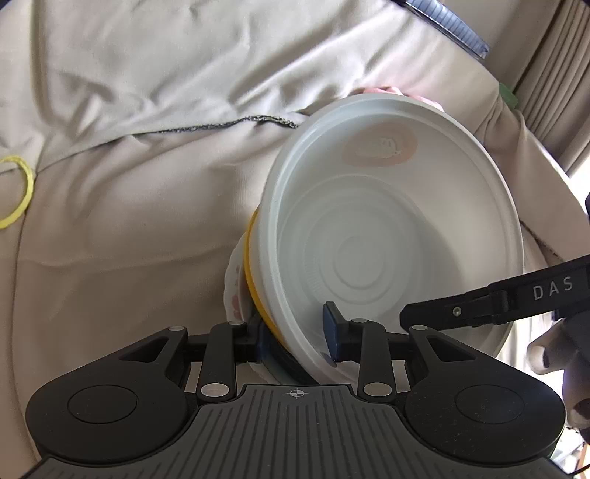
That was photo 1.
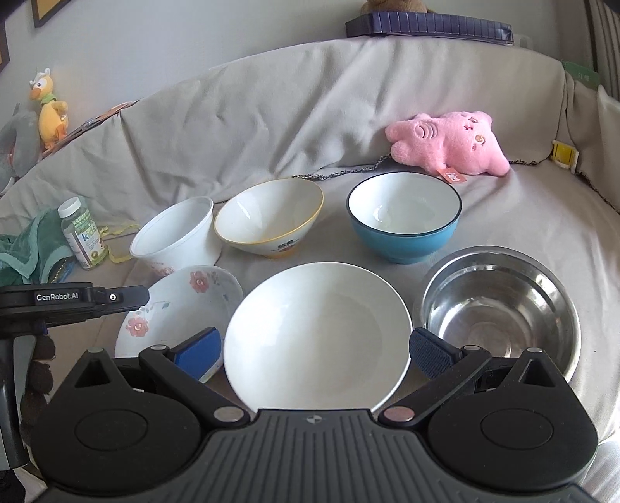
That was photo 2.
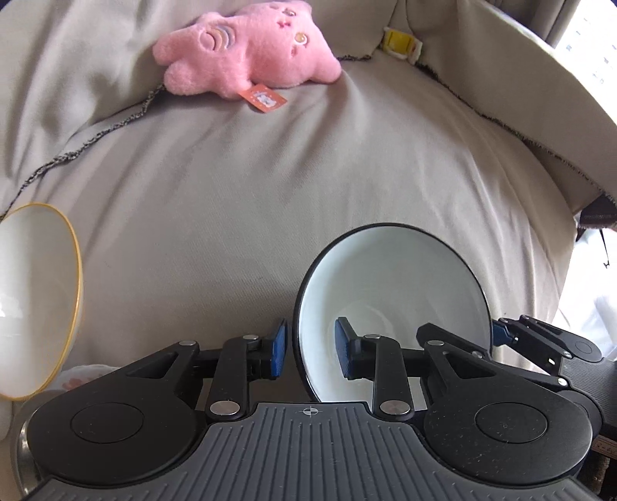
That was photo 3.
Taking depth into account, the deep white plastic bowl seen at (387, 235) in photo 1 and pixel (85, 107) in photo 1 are 42.3 centimeters apart.
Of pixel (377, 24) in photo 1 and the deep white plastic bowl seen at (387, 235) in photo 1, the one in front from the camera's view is the deep white plastic bowl seen at (387, 235) in photo 1.
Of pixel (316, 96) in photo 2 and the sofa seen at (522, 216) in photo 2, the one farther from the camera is pixel (316, 96) in photo 2.
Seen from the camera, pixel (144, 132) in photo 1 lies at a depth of 31.6 centimeters.
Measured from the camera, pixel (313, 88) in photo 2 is 48.9 centimeters away.
